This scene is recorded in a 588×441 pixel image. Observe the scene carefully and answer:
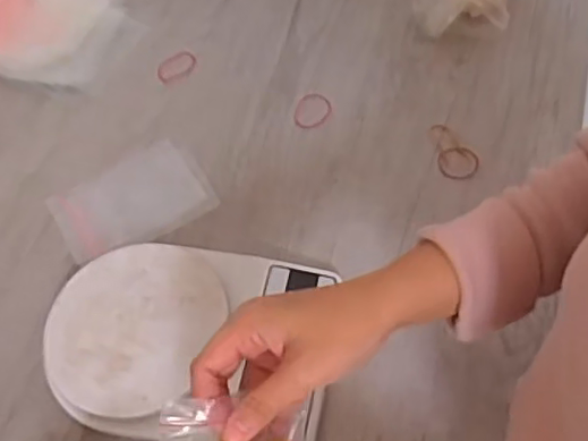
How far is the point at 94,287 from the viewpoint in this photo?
54.1 centimetres

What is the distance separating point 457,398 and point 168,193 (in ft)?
1.002

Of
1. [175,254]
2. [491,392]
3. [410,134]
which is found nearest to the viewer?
[491,392]

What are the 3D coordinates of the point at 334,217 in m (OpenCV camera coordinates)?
(0.036, -0.003, 0.573)

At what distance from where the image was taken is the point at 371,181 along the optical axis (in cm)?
59.1

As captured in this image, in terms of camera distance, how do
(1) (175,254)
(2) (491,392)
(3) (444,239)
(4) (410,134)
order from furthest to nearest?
1. (4) (410,134)
2. (1) (175,254)
3. (2) (491,392)
4. (3) (444,239)

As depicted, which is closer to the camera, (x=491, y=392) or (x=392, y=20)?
(x=491, y=392)

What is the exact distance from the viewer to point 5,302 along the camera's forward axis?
59.2cm

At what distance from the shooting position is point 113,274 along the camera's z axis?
54.6 cm

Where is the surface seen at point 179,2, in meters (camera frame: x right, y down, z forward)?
(-0.117, -0.229, 0.728)

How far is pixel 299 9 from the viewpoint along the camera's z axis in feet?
2.257

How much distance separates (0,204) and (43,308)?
0.374 feet

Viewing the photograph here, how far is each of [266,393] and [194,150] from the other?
33.6 cm

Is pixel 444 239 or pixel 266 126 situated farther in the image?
pixel 266 126

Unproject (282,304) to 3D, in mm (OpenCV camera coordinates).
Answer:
(-5, 44, 353)

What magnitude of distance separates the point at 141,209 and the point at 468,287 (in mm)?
338

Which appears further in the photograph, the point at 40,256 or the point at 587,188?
the point at 40,256

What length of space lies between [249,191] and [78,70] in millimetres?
224

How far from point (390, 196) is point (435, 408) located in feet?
0.598

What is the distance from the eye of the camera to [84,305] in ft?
1.748

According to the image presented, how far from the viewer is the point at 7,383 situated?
0.556 m

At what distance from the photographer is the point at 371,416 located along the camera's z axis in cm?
50.5

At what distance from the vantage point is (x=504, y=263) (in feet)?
1.234
